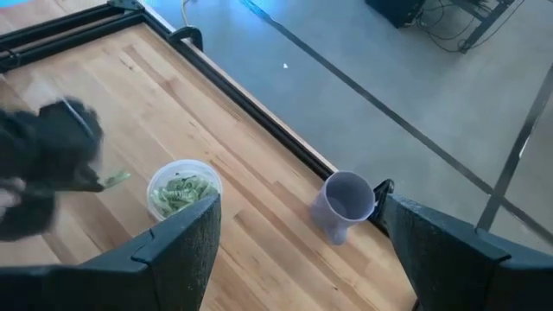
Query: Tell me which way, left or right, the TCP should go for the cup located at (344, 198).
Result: Right, judging by the image.
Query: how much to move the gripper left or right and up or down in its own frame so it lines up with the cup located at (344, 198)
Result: Go 10.2 cm right and 19.3 cm down.
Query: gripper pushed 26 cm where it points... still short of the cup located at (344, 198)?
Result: Yes
